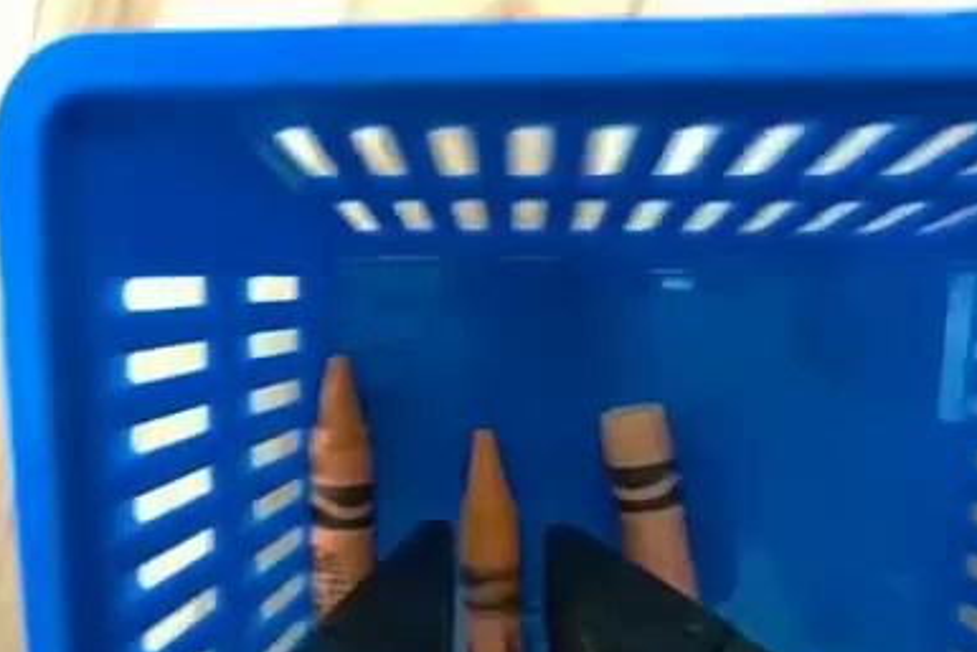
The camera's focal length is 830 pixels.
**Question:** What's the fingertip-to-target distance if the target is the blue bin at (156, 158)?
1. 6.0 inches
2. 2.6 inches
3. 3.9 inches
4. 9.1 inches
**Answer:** 2. 2.6 inches

